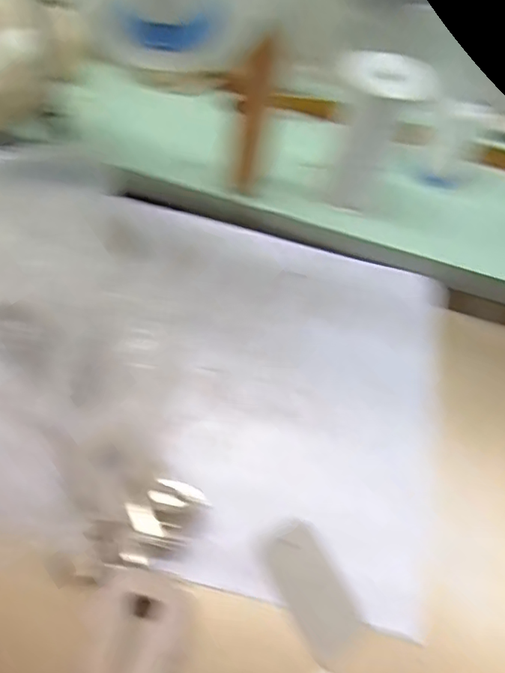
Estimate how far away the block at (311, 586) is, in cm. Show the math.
Opposite edges: (280, 526), (346, 650)
Real size ~ 11.8 cm
Apparent size = sqrt((346 - 280)**2 + (650 - 526)**2) = 140 px
Focal length ~ 530 px
Distance = focal length * real size / apparent size = 530 * 11.8 / 140 = 44.7 cm
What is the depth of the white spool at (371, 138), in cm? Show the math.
Opposite edges: (370, 50), (359, 210)
Real size ~ 18.1 cm
Apparent size = sqrt((370 - 359)**2 + (210 - 50)**2) = 160 px
Distance = focal length * real size / apparent size = 530 * 18.1 / 160 = 60.0 cm
